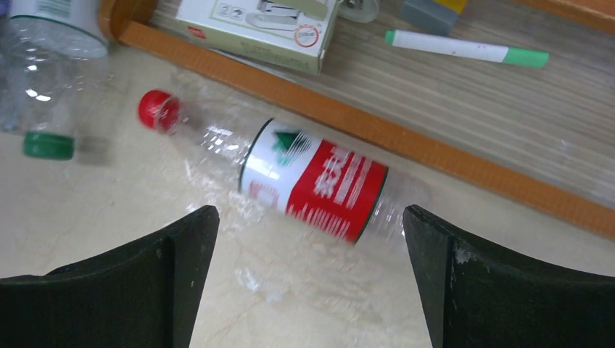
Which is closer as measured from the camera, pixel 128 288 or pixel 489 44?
pixel 128 288

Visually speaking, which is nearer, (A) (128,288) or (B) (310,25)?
(A) (128,288)

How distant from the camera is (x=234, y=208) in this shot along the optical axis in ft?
0.88

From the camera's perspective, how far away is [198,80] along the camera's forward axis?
28.0 centimetres

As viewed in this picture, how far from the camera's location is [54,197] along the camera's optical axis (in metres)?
0.28

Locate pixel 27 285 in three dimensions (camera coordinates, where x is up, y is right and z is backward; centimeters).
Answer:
(-1.8, -4.9, -5.2)

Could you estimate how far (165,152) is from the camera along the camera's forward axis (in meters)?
0.28

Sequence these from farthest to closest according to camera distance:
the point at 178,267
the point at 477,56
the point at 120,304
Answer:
the point at 477,56
the point at 178,267
the point at 120,304

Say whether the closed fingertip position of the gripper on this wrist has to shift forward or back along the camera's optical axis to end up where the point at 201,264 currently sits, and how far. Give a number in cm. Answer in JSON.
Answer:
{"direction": "back", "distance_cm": 2.0}

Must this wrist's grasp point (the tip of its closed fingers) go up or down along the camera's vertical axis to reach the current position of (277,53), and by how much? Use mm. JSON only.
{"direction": "up", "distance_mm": 108}

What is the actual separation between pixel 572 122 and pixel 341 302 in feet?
0.79

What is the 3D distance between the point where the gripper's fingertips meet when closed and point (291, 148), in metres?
0.07

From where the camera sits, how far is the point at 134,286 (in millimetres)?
81

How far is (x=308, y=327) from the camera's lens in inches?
10.11

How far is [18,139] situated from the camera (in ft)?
0.94

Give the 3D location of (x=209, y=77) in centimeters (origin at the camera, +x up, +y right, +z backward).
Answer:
(8.3, -8.5, -25.8)

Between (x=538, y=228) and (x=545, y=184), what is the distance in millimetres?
42

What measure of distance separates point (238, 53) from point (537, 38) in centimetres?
24.4

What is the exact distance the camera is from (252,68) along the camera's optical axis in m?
0.25

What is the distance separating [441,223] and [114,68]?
30.9 centimetres

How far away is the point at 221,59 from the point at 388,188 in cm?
17.3

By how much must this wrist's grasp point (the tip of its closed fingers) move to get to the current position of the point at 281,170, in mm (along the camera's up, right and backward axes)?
(21, -19, -54)

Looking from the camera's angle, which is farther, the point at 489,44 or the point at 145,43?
the point at 145,43

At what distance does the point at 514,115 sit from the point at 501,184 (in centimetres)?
6.4

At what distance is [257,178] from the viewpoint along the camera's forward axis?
208 mm

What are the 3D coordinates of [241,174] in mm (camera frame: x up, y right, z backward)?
(3, -49, -212)

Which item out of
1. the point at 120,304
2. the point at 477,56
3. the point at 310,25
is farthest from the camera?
the point at 477,56
